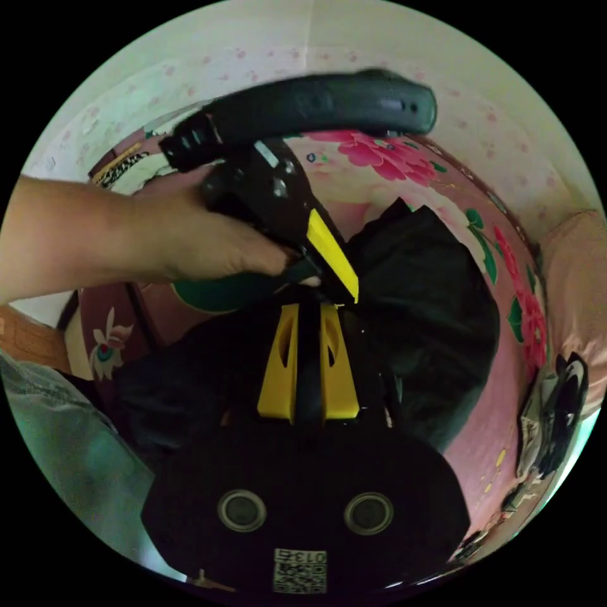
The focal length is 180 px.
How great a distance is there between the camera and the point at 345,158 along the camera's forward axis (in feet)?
1.584

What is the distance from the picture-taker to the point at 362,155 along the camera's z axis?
511 millimetres

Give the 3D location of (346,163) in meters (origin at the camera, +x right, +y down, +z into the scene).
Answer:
(0.140, -0.494, 0.468)

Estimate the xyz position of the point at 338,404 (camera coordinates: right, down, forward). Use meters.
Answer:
(0.013, 0.037, 0.062)

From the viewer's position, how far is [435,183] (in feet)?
1.744

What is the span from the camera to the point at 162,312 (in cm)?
24.6

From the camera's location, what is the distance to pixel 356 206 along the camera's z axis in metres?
0.390

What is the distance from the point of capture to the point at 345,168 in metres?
0.455

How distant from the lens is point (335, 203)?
0.384 meters

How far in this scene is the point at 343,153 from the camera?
49.8 centimetres

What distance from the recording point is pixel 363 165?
0.477 meters
